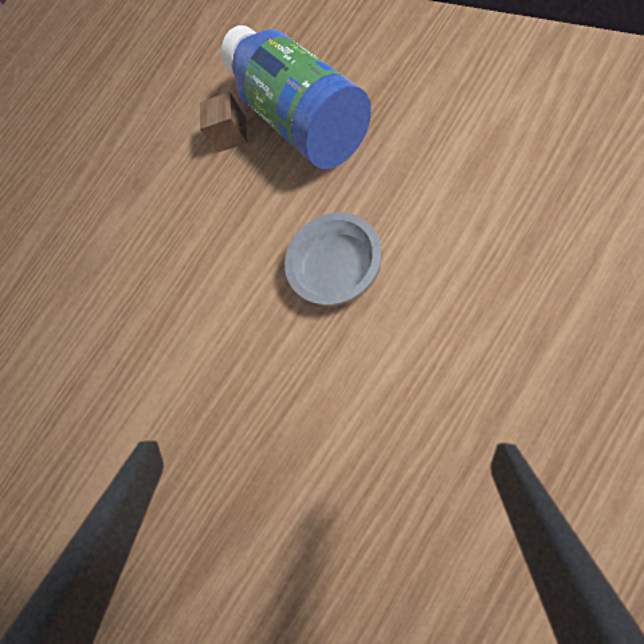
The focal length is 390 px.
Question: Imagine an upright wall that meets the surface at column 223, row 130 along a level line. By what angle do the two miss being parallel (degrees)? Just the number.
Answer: 0

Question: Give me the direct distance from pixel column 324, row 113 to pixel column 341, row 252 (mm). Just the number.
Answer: 76

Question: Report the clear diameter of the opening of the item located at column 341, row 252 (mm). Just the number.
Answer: 47

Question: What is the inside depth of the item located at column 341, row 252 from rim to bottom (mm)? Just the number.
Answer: 11

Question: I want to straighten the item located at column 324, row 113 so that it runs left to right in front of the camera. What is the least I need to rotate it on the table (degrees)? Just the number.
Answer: 51

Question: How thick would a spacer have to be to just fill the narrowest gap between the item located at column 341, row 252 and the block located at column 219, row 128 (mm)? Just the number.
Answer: 96

